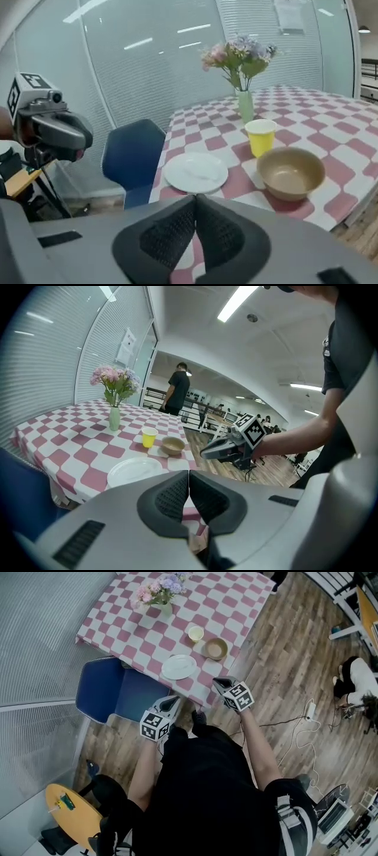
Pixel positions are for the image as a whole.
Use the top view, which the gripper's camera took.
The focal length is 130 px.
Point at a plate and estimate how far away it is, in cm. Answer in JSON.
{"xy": [195, 171], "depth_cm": 32.6}
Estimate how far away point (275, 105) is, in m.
0.619
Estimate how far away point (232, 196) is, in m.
0.232
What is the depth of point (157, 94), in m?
1.028
